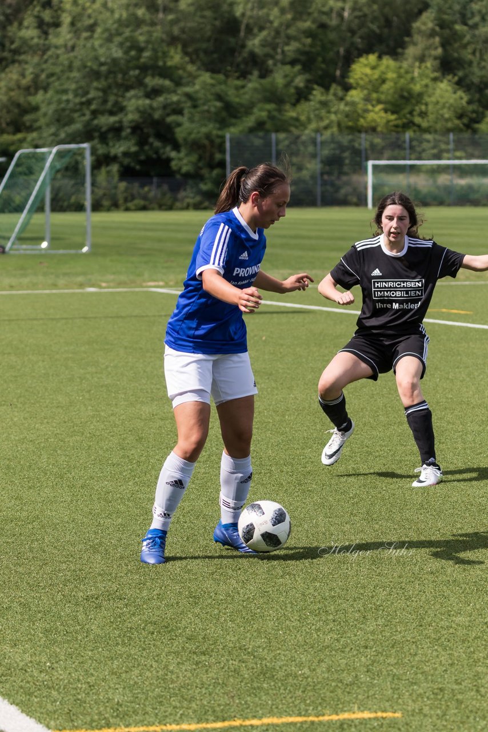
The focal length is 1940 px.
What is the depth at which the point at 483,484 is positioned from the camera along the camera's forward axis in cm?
1130

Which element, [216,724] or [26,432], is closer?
[216,724]

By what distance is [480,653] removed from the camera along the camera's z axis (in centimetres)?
686

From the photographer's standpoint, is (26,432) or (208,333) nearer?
(208,333)

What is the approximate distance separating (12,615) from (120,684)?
1294mm

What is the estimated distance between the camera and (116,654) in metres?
6.90

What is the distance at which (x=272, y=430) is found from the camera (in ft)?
46.0

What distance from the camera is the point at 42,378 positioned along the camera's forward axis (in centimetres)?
1787

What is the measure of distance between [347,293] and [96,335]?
40.1ft

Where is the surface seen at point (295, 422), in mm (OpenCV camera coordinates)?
(386, 425, 14452)

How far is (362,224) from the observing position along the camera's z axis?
71306mm

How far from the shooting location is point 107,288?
33.8m

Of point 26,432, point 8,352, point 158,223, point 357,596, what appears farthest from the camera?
point 158,223

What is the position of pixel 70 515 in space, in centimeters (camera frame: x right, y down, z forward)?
(-91, 78, 1013)

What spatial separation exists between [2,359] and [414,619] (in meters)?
12.8

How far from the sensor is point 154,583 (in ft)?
27.2

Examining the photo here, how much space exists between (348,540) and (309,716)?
10.9 ft

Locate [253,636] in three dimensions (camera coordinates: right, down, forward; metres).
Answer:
(0.04, 1.00, 7.21)

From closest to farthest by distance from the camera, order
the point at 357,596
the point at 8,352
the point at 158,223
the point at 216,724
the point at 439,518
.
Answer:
the point at 216,724 → the point at 357,596 → the point at 439,518 → the point at 8,352 → the point at 158,223

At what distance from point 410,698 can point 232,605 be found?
1704 millimetres

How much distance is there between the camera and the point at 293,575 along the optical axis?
335 inches

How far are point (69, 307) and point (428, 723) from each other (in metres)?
22.8
